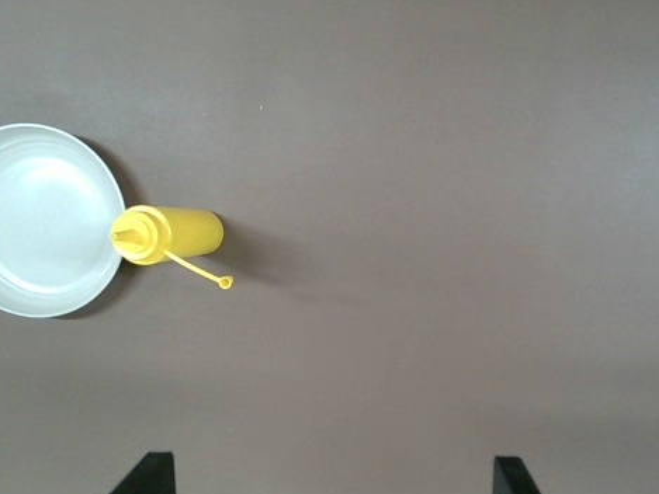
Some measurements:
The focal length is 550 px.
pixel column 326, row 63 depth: 55.4cm.
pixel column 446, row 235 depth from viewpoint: 54.9cm.
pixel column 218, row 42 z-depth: 56.8cm.
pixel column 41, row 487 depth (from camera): 62.8cm.
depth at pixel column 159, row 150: 58.3cm.
